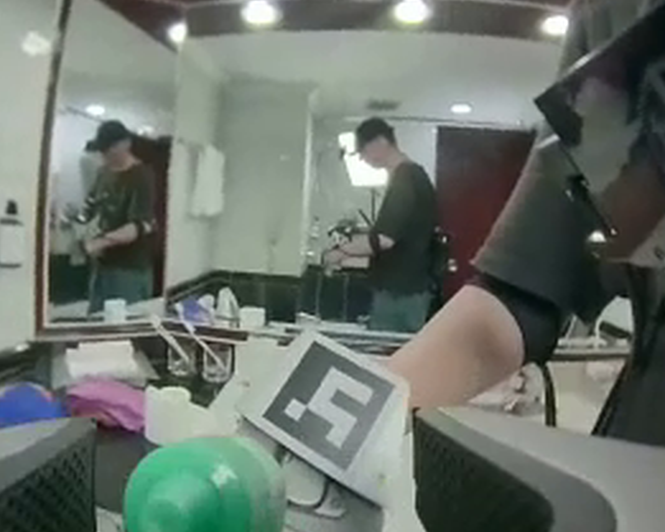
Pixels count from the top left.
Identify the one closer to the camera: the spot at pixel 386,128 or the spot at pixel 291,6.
For the spot at pixel 386,128 versus the spot at pixel 291,6, closer to the camera is the spot at pixel 291,6.
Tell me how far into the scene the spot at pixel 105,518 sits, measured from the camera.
In camera coordinates, the spot at pixel 105,518 has a depth of 52.9 centimeters.
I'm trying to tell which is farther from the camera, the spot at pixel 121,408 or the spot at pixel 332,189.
As for the spot at pixel 121,408 and the spot at pixel 332,189, the farther away is the spot at pixel 332,189.
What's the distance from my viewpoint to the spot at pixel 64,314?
Seen from the camera, the spot at pixel 64,314 lies at a depth of 94.1 centimeters.
